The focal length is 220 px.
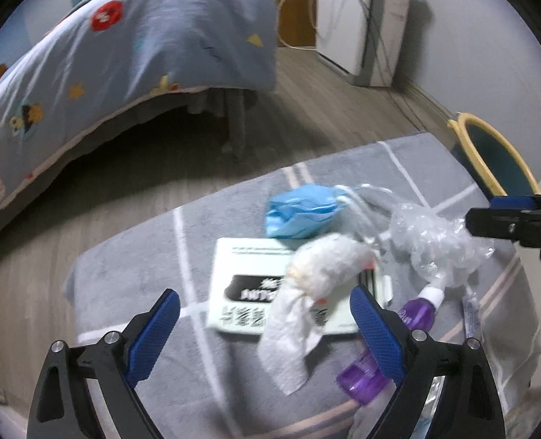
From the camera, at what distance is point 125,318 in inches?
5.93

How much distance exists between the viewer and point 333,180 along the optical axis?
217mm

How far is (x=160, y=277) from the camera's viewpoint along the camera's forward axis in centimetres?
17.1

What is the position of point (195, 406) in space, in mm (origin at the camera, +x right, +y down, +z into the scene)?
(-57, 142, 117)

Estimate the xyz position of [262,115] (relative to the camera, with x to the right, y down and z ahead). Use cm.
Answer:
(-2.5, -33.2, 65.9)

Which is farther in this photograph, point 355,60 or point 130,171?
point 355,60

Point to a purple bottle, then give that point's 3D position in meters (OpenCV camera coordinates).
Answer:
[363,376], at (0.060, 0.099, 0.106)

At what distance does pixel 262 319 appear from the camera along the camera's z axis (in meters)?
0.14

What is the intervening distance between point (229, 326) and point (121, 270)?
123 millimetres

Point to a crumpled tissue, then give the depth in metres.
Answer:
[301, 308], 0.119 metres

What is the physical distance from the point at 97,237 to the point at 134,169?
0.761 feet

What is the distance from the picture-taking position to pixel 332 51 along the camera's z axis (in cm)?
80.6

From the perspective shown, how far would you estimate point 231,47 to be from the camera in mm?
336

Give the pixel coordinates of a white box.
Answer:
(244,298)

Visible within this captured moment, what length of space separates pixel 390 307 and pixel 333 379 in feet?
0.24

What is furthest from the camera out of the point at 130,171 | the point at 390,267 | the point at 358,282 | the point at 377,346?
the point at 130,171

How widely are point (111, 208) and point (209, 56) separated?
1.493ft

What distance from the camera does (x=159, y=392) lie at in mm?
121

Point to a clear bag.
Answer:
(435, 240)

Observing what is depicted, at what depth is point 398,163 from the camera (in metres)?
0.23

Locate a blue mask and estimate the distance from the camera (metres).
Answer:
(301,211), 0.153 metres

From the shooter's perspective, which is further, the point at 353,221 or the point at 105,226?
the point at 105,226
